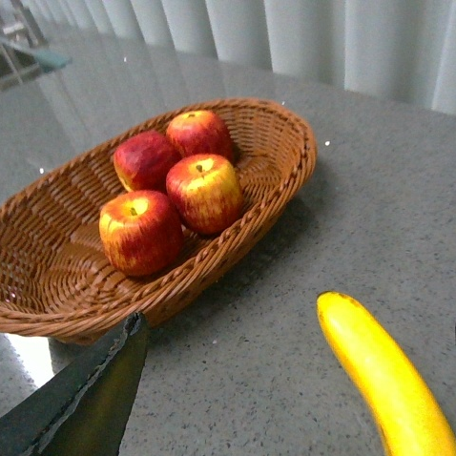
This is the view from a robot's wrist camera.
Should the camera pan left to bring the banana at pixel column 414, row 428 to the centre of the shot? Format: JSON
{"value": "no"}
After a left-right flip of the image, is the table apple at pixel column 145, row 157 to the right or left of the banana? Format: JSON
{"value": "right"}
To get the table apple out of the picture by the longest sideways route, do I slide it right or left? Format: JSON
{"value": "right"}
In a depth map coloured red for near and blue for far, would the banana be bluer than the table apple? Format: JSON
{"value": "no"}
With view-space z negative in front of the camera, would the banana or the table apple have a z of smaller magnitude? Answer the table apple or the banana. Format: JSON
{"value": "the banana"}
